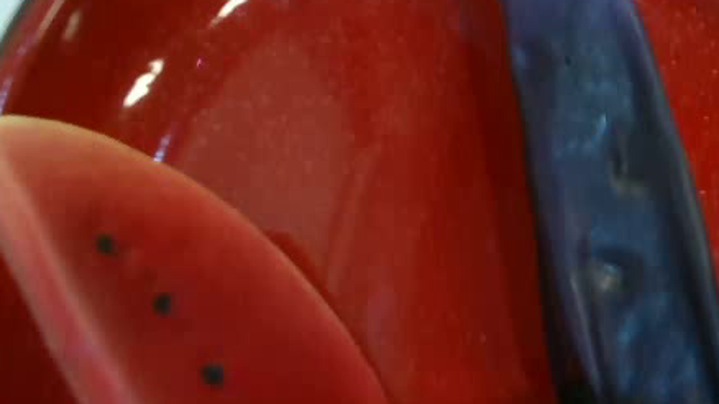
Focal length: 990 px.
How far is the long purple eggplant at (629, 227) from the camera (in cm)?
17.9
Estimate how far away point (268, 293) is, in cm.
21.3
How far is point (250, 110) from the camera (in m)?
0.256
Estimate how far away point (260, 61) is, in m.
0.257
